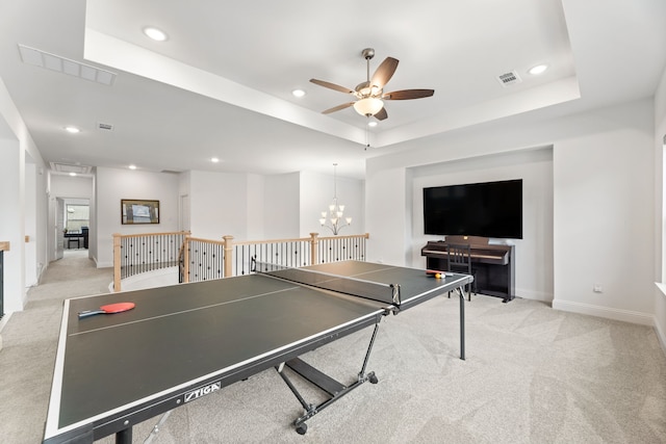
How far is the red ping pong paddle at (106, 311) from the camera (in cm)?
166.9
